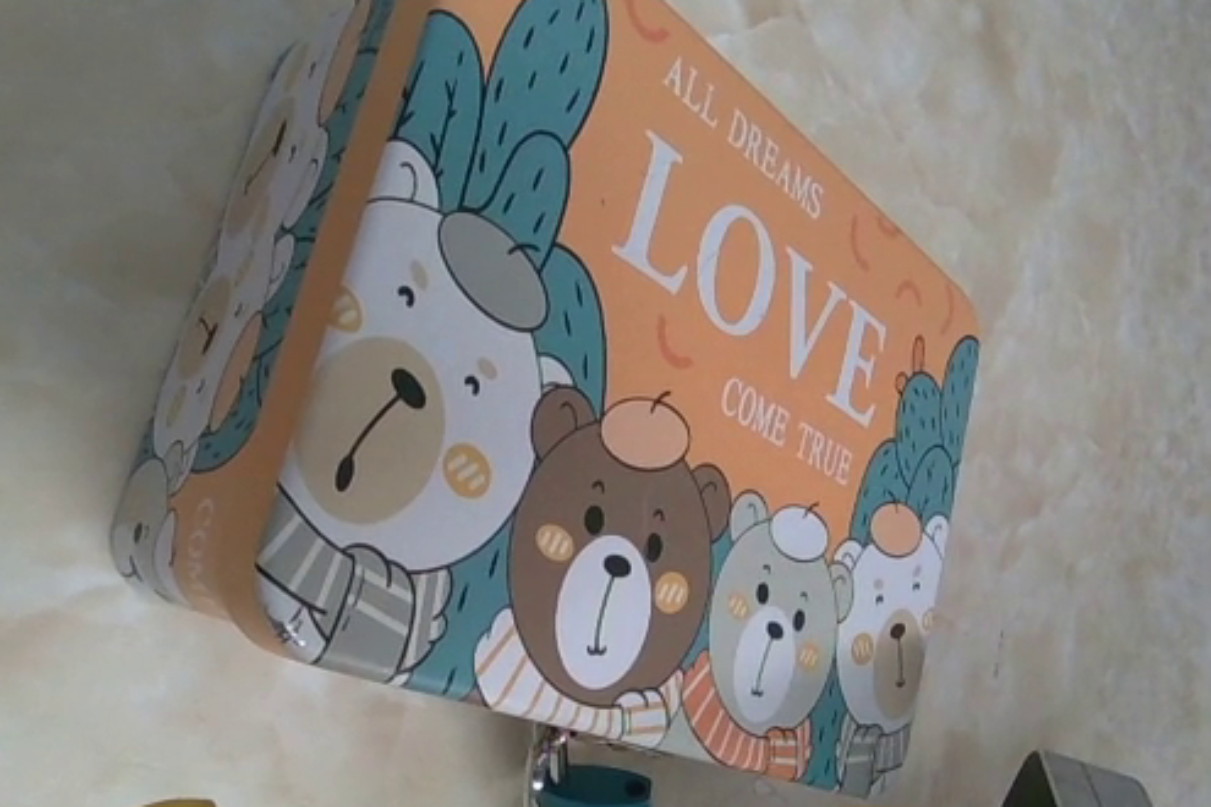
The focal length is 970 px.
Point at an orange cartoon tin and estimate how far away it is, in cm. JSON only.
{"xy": [563, 409], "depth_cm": 15.9}
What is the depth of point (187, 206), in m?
0.19
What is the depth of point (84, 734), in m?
0.18
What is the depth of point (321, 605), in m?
0.13
